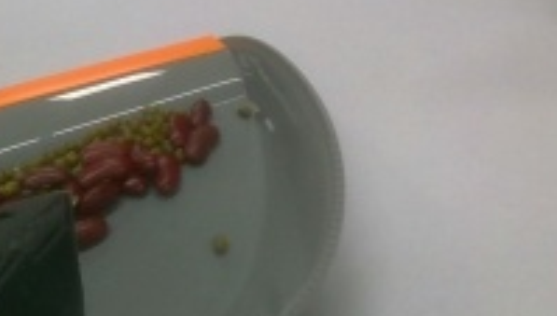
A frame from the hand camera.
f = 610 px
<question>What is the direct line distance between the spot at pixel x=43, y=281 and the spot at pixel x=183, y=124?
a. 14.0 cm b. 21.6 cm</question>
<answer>a</answer>
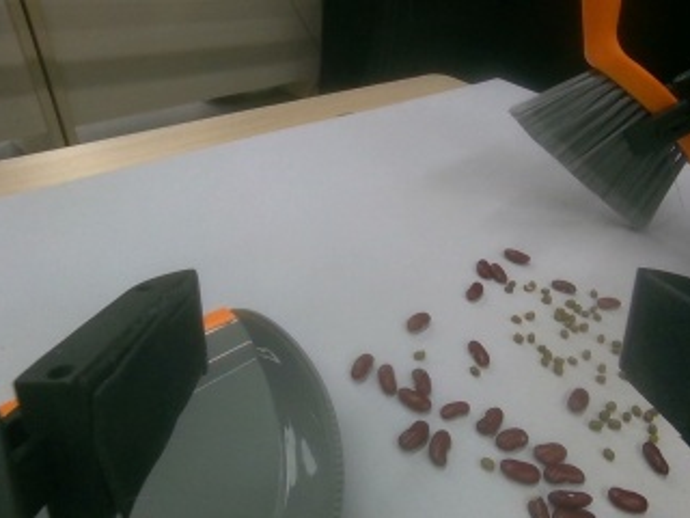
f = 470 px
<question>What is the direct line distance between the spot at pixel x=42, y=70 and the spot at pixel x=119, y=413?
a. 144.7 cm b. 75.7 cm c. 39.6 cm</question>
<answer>a</answer>
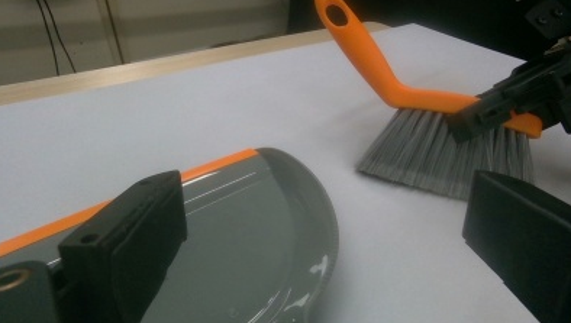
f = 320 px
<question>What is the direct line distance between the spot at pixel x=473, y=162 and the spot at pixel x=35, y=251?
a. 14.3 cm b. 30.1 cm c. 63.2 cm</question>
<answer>b</answer>
